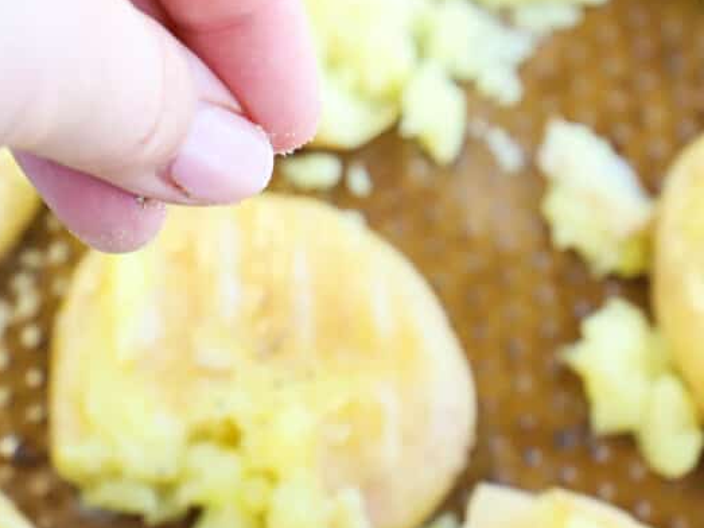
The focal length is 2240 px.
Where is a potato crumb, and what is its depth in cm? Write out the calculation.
Location: (594, 201)
Edge pixels: (553, 119), (633, 274)
Size in the image = sqrt((633 - 553)^2 + (274 - 119)^2) = 174 px
Real size: about 2.2 cm
Depth = focal length * real size / size in the image = 2240 * 2.2 / 174 = 28.3 cm
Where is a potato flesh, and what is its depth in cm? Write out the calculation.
Location: (261, 393)
Edge pixels: (55, 353), (470, 431)
Size in the image = sqrt((470 - 55)^2 + (431 - 353)^2) = 422 px
Real size: about 5.0 cm
Depth = focal length * real size / size in the image = 2240 * 5.0 / 422 = 26.5 cm
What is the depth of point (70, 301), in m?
0.269
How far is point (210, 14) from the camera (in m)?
0.211
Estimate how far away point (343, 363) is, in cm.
26.5
